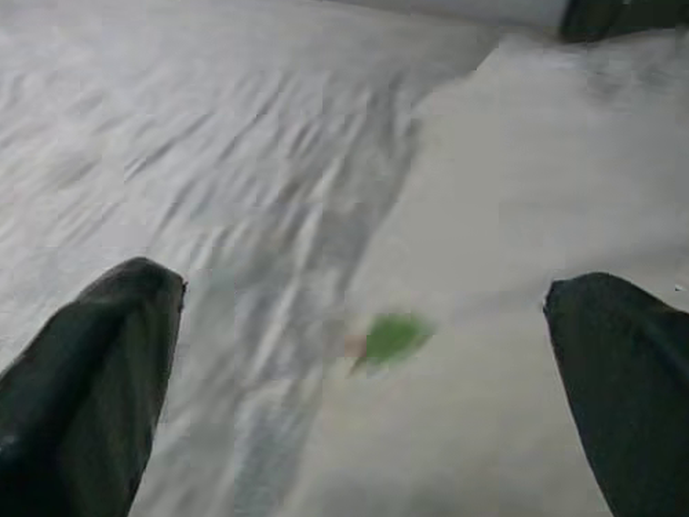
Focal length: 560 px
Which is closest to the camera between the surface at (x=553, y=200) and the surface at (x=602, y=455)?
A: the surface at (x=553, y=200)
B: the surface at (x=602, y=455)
B
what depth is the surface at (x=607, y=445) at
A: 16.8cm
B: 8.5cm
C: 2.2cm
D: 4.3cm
B
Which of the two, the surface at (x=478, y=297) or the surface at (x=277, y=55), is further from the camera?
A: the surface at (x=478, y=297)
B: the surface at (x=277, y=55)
B
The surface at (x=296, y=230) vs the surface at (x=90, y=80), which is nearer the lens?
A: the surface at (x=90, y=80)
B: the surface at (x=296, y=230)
B
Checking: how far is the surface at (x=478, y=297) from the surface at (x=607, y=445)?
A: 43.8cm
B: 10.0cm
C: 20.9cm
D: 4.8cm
C
